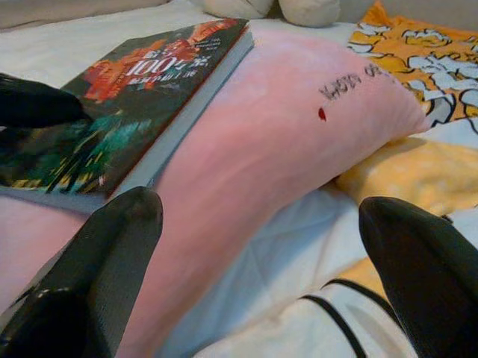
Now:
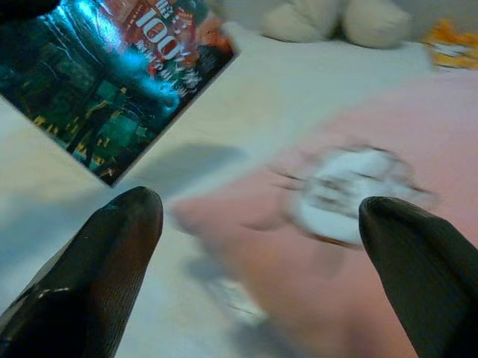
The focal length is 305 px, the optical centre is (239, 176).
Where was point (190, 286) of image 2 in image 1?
out of view
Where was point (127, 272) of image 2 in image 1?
on the gripper
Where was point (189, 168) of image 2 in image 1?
hidden
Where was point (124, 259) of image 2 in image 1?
on the gripper
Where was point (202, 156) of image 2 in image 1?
hidden
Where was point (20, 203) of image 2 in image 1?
out of view
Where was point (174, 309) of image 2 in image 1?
out of view
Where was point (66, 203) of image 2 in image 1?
out of view
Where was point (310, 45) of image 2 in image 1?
hidden
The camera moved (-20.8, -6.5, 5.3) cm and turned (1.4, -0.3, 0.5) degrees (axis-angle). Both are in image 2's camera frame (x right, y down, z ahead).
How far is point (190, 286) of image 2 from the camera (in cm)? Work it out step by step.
In image 1: out of view, so can't triangulate
Depth ≈ 25.0 cm
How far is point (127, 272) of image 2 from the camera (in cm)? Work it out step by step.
In image 1: it moves with the camera, so can't triangulate
Depth ≈ 7.4 cm
